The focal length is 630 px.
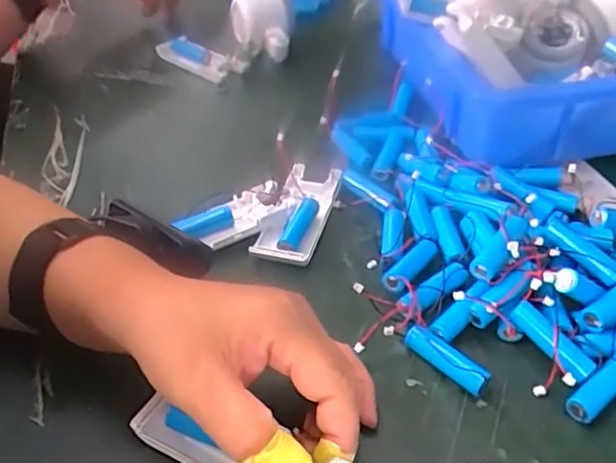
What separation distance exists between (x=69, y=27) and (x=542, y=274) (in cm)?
66.6

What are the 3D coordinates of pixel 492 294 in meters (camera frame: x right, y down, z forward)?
(0.105, 0.036, 0.359)

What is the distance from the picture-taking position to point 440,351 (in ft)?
1.13

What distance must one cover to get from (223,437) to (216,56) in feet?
1.54

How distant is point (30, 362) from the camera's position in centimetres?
35.6

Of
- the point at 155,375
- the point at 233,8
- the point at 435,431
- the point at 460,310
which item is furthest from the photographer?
the point at 233,8

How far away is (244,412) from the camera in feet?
0.82

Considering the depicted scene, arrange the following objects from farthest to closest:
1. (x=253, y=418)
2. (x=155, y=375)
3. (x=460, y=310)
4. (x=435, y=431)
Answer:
1. (x=460, y=310)
2. (x=435, y=431)
3. (x=155, y=375)
4. (x=253, y=418)

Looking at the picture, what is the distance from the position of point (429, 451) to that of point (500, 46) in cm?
34.9

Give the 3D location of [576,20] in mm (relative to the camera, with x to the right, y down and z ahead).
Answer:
(229, -179, 538)

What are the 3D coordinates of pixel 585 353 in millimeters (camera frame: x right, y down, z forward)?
(150, 66, 341)

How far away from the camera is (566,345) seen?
34.2 centimetres

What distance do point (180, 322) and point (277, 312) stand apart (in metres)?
0.04

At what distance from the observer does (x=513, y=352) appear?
0.36 metres

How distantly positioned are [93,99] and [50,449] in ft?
1.20

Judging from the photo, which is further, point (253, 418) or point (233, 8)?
point (233, 8)

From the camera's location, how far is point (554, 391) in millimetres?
334

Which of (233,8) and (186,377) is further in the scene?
(233,8)

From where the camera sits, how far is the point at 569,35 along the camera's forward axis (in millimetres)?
539

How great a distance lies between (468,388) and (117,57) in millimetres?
619

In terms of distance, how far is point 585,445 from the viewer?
1.037 ft

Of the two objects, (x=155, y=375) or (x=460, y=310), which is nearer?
(x=155, y=375)

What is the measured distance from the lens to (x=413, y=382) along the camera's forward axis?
34.3cm
